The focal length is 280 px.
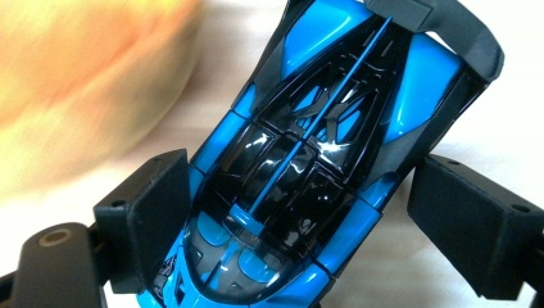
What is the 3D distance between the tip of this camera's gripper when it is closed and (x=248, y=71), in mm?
50

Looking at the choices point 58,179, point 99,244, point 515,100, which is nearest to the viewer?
point 99,244

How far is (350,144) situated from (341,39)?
0.029m

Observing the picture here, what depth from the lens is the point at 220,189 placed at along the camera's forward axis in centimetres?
8.3

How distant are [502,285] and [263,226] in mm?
58

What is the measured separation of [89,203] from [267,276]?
10.3cm

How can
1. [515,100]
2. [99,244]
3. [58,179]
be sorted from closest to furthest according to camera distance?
[99,244]
[58,179]
[515,100]

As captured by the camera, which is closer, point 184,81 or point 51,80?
point 51,80

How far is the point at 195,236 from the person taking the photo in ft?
0.278

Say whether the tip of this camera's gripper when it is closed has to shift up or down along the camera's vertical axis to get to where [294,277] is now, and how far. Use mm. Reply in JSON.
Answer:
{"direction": "down", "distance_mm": 28}

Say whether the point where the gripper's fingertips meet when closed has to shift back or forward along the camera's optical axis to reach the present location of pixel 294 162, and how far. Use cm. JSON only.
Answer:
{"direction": "back", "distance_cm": 3.4}

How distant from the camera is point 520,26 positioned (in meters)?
0.107

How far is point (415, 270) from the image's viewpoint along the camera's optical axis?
0.103 meters

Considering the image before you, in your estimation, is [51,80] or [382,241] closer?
[51,80]

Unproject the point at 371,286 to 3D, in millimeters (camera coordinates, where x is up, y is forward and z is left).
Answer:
(-51, 105, -38)

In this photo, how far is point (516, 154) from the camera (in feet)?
0.333

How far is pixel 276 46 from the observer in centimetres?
8.1

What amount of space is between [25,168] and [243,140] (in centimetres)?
5.7

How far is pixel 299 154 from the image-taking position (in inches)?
3.08

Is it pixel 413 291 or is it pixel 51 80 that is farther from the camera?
pixel 413 291

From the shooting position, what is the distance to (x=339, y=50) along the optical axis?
77mm

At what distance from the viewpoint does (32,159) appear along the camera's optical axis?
7.1cm

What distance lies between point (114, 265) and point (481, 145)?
0.125 metres

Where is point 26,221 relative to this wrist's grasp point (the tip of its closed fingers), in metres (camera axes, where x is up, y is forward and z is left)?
(-0.027, 0.027, 0.132)

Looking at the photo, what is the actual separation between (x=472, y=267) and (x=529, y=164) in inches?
2.38

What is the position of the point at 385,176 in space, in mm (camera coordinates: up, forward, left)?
(-6, 76, -31)

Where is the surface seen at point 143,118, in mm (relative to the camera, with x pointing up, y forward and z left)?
(11, 87, 40)
